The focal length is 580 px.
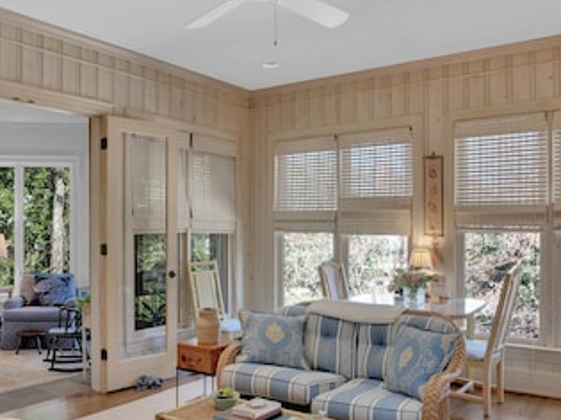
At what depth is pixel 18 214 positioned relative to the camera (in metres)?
7.63

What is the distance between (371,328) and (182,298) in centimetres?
260

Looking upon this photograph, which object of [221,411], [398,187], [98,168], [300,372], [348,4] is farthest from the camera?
[398,187]

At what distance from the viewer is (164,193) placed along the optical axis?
5369 millimetres

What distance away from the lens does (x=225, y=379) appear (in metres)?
3.54

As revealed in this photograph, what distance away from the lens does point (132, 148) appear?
16.7 feet

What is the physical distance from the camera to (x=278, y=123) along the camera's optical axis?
6.60 meters

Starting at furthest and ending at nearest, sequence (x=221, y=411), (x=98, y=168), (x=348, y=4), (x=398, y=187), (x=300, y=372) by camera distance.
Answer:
1. (x=398, y=187)
2. (x=98, y=168)
3. (x=348, y=4)
4. (x=300, y=372)
5. (x=221, y=411)

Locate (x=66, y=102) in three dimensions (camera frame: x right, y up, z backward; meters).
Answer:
(-1.73, 0.87, -4.55)

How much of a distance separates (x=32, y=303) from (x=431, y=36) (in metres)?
5.31

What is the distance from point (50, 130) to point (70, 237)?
149cm

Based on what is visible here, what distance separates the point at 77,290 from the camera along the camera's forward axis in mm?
7334

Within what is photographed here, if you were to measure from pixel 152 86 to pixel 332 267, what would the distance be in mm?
2413

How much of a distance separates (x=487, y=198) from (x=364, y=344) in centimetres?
244

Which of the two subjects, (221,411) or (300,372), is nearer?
(221,411)

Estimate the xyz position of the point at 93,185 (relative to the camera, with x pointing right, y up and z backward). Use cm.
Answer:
(-165, 21, -495)

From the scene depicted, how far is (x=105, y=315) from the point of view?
4.79m

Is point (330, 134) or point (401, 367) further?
point (330, 134)

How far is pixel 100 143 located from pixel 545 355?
13.6 ft

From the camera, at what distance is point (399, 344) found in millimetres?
3315

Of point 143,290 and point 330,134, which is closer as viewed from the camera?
point 143,290

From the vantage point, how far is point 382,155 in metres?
5.95

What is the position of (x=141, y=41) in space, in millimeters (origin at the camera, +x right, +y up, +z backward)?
(-1174, 1406, -4813)
